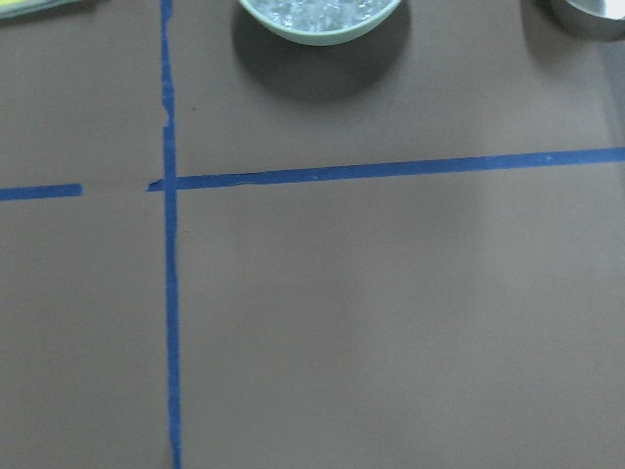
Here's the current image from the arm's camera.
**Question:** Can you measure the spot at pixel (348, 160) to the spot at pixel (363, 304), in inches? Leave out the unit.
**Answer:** 4.3

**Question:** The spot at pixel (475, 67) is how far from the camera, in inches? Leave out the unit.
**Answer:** 13.2

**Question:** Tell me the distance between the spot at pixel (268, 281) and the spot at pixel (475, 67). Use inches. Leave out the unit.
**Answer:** 8.8

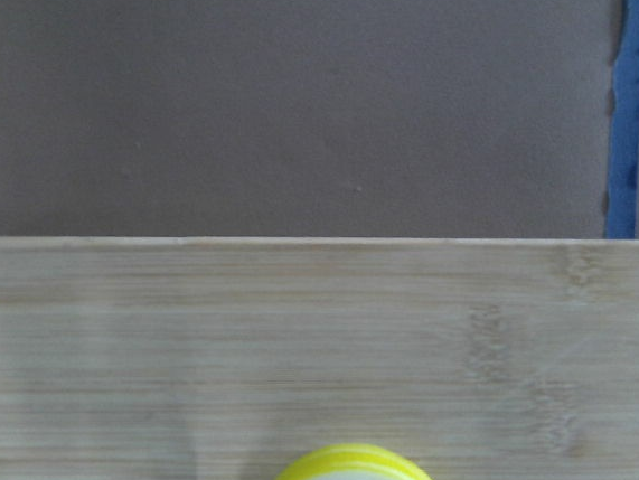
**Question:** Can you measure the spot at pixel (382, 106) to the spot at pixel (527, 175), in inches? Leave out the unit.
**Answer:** 2.1

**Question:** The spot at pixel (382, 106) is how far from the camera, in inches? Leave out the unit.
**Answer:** 6.8

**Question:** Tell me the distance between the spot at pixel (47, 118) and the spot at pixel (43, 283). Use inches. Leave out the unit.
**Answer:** 2.3

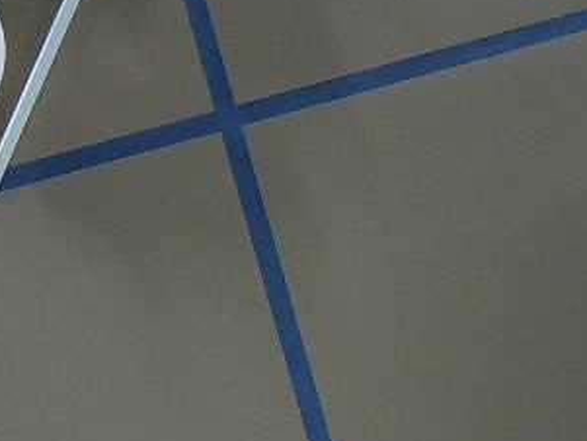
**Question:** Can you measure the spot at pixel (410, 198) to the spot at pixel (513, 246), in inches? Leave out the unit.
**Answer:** 2.1

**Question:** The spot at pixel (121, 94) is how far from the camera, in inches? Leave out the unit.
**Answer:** 16.9

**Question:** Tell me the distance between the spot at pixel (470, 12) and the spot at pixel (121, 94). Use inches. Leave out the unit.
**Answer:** 6.6

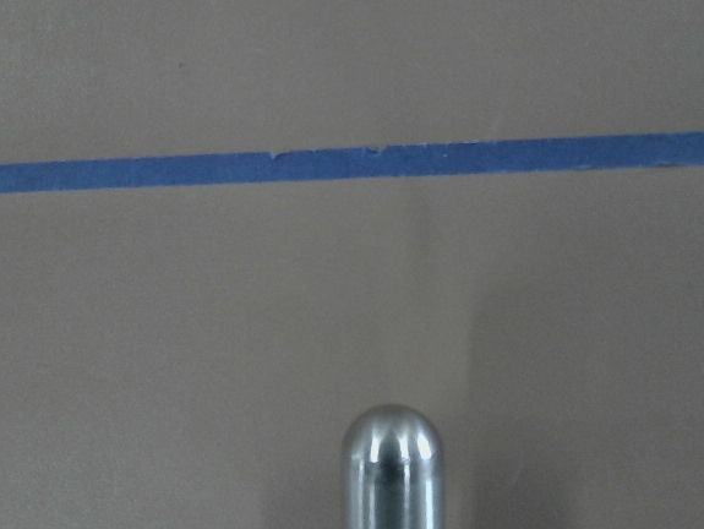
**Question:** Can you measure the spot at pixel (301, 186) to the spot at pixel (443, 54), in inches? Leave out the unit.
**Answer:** 2.4

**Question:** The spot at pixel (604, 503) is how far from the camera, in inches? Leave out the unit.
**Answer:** 7.0

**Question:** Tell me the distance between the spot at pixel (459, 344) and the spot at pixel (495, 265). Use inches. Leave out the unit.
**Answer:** 1.1

